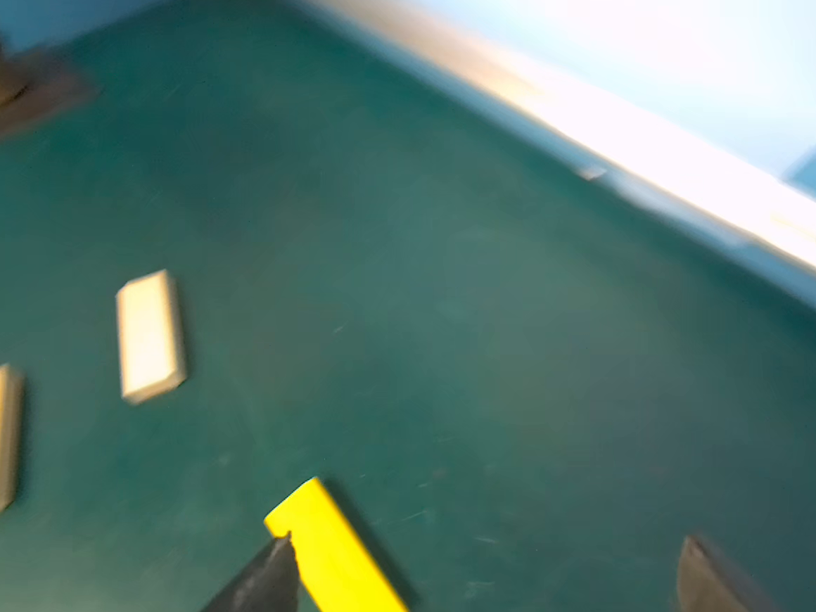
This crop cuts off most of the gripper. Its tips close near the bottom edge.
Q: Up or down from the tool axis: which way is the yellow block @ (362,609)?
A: down
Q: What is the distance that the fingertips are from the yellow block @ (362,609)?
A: 0.206m
